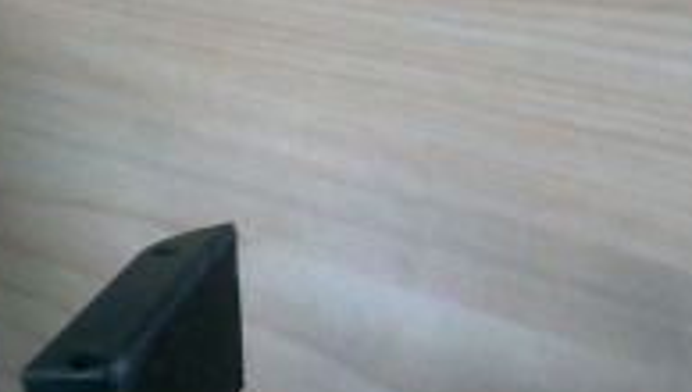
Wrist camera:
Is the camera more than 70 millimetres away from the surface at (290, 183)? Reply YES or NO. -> YES
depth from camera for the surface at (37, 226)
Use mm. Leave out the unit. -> 173
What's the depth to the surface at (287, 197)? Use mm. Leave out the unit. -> 165
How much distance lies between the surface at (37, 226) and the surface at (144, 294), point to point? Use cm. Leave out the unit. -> 10.1
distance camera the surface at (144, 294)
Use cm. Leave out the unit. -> 8.2
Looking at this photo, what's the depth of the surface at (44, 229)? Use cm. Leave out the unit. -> 17.2
